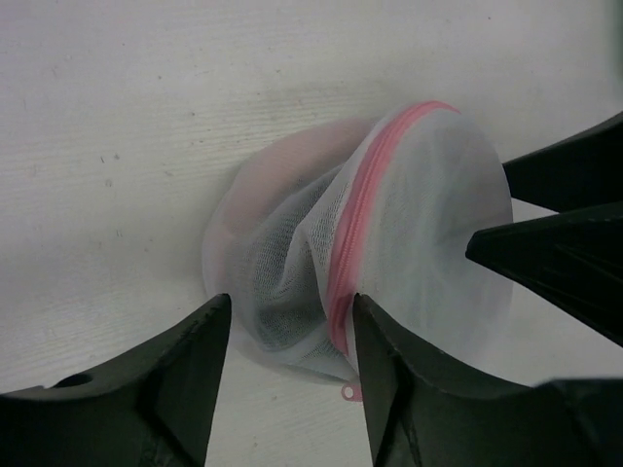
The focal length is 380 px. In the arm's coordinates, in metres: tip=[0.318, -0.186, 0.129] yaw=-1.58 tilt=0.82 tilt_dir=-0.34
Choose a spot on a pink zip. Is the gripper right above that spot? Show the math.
Pink zip: at (355, 243)
Where the gripper would land: (274, 282)
Gap right in the picture ≈ 0.022 m
Gap up in the picture ≈ 0.022 m
Picture right, in the arm's axes = (cos(yaw), sin(yaw)) = (cos(-1.58), sin(-1.58)) = (-0.009, -1.000)
Picture up, in the arm's axes = (-sin(yaw), cos(yaw)) = (1.000, -0.009)
Move = gap right · picture right + gap up · picture up = 0.022 · (-0.009, -1.000) + 0.022 · (1.000, -0.009) = (0.022, -0.022) m
Goal = tip + move = (0.318, -0.186) + (0.022, -0.022) = (0.340, -0.208) m
Distance to move = √(0.022² + (-0.022)²) = 0.031 m
Lined up (within 0.02 m)? 0.031 ≥ 0.02, so no
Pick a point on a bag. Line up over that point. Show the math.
Bag: at (409, 233)
Where the gripper would land: (274, 282)
Gap right in the picture ≈ 0.058 m
Gap up in the picture ≈ 0.025 m
Picture right, in the arm's axes = (cos(yaw), sin(yaw)) = (cos(-1.58), sin(-1.58)) = (-0.009, -1.000)
Picture up, in the arm's axes = (-sin(yaw), cos(yaw)) = (1.000, -0.009)
Move = gap right · picture right + gap up · picture up = 0.058 · (-0.009, -1.000) + 0.025 · (1.000, -0.009) = (0.024, -0.058) m
Goal = tip + move = (0.318, -0.186) + (0.024, -0.058) = (0.342, -0.244) m
Distance to move = √(0.024² + (-0.058)²) = 0.063 m
Already lined up (within 0.02 m)? 0.063 ≥ 0.02, so no
